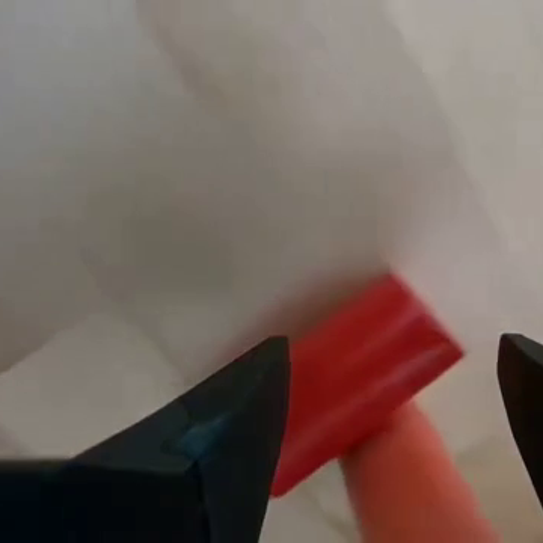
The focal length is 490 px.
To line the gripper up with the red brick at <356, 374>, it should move 7 mm left and 11 mm down.
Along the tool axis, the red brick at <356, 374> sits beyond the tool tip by 10 mm.
